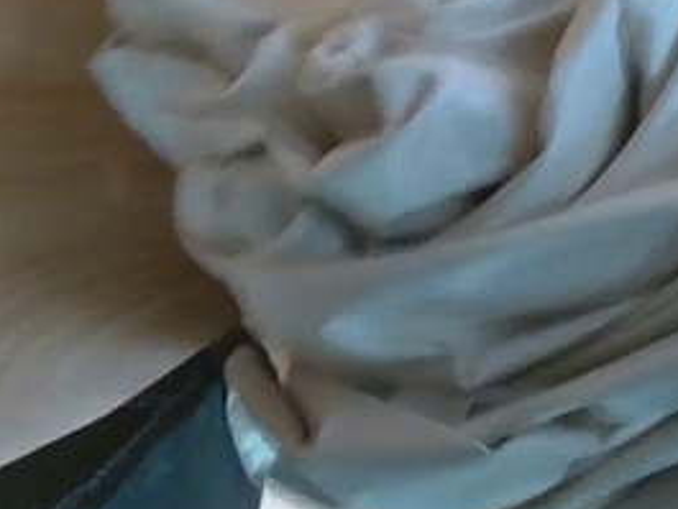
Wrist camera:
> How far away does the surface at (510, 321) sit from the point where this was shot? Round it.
0.11 metres
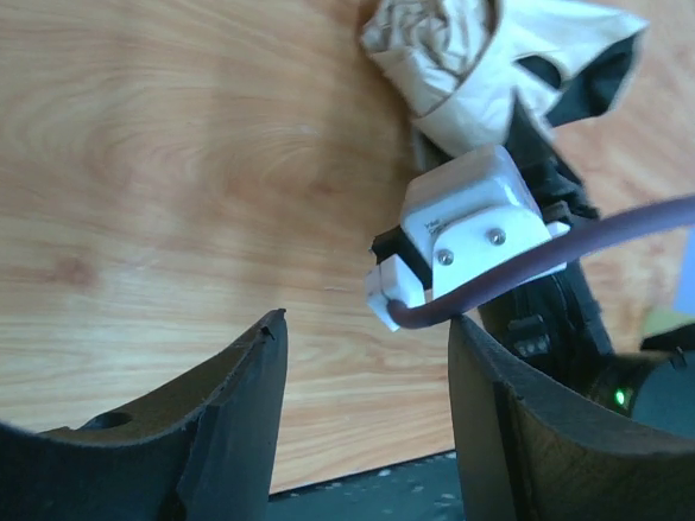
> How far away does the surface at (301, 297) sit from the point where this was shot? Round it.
0.28 metres
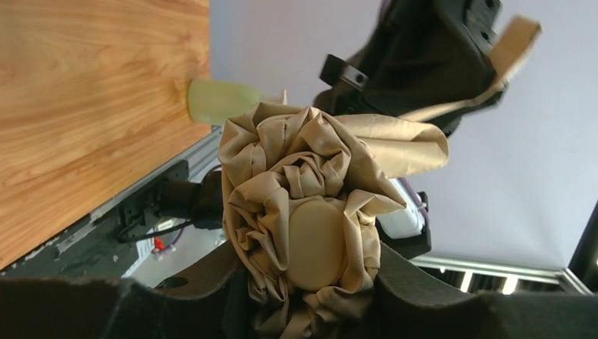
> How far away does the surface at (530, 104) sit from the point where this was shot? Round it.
0.71 metres
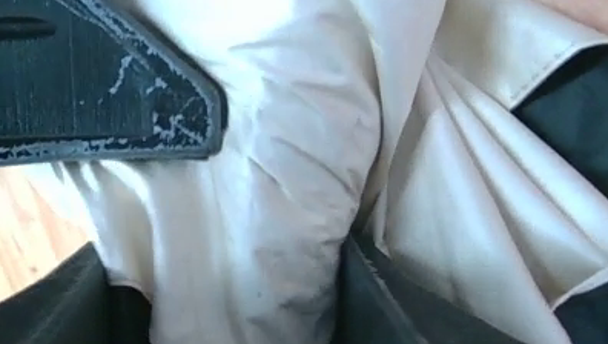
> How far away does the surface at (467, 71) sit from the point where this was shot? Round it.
0.13 metres
